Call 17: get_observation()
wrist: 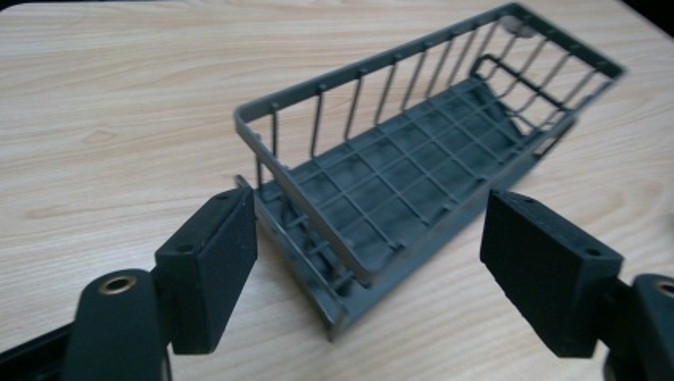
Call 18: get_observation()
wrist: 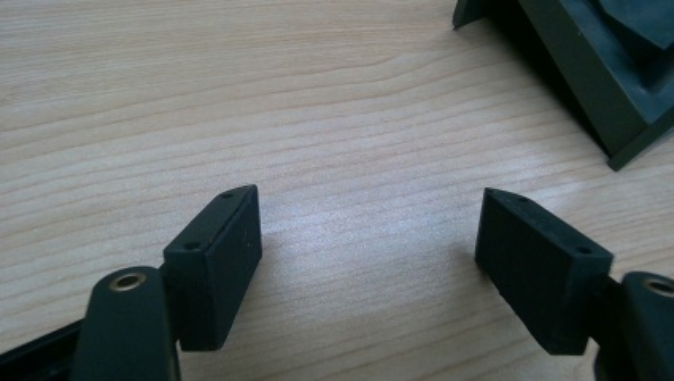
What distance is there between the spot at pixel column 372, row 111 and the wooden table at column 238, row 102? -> A string stretched from the spot at pixel column 372, row 111 to the wooden table at column 238, row 102 would measure 0.055 m.
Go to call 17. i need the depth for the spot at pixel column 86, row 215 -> Measured from the camera, the spot at pixel column 86, row 215 is 0.216 m away.
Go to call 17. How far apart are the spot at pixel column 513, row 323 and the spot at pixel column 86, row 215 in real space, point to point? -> The distance from the spot at pixel column 513, row 323 to the spot at pixel column 86, row 215 is 0.282 m.
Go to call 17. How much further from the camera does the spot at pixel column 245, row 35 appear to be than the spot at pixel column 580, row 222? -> The additional distance from the camera to the spot at pixel column 245, row 35, beyond the spot at pixel column 580, row 222, is 0.065 m.
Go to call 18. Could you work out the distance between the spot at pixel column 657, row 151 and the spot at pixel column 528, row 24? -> The Euclidean distance from the spot at pixel column 657, row 151 to the spot at pixel column 528, row 24 measures 0.082 m.
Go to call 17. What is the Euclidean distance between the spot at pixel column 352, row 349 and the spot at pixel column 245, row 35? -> The actual distance between the spot at pixel column 352, row 349 and the spot at pixel column 245, row 35 is close to 0.303 m.
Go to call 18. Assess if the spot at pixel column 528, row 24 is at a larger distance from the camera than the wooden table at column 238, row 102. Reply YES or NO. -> YES
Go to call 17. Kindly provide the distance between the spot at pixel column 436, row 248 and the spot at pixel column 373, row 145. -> The distance of the spot at pixel column 436, row 248 from the spot at pixel column 373, row 145 is about 0.096 m.
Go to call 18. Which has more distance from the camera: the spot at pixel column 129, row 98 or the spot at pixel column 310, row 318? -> From the camera's viewpoint, the farther of the spot at pixel column 310, row 318 and the spot at pixel column 129, row 98 is the spot at pixel column 129, row 98.
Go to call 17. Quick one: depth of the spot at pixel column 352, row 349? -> The camera sees the spot at pixel column 352, row 349 at a depth of 0.200 m.
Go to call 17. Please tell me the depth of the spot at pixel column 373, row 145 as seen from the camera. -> From the lens, the spot at pixel column 373, row 145 is about 0.282 m away.
